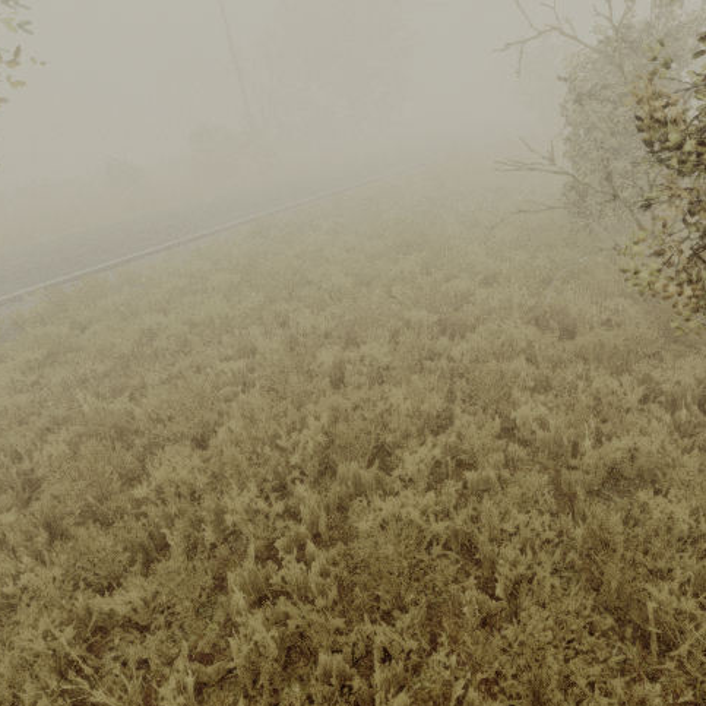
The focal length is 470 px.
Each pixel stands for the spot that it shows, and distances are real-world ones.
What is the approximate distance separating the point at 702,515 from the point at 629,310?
3.42 meters

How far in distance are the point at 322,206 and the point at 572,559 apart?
1363 centimetres

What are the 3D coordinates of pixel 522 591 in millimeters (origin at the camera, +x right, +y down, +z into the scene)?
(1159, 1607, 3241)

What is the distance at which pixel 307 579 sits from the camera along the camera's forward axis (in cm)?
366

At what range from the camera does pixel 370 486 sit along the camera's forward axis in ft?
14.7

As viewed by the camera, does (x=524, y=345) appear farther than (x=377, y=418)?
Yes

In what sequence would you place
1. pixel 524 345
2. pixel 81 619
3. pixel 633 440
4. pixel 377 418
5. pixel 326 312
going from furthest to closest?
pixel 326 312 > pixel 524 345 > pixel 377 418 > pixel 633 440 > pixel 81 619

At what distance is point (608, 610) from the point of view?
3.29 metres

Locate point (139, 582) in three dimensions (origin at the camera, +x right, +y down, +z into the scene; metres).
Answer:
(-1.63, 1.74, 3.74)

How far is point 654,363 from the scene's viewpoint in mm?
5080

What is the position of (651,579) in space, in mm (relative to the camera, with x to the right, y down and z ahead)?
(1986, 1494, 3136)

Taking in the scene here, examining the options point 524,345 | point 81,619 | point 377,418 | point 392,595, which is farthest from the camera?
point 524,345

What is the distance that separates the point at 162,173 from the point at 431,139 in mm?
21720

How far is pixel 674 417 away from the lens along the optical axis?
179 inches

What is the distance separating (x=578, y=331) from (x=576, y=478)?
10.3 feet

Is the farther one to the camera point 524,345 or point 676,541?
point 524,345

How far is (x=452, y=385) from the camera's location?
230 inches

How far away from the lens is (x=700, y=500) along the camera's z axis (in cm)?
346

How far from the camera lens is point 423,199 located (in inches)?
573

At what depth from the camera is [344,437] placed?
15.1 feet

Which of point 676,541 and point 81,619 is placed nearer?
point 676,541

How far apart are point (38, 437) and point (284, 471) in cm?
333
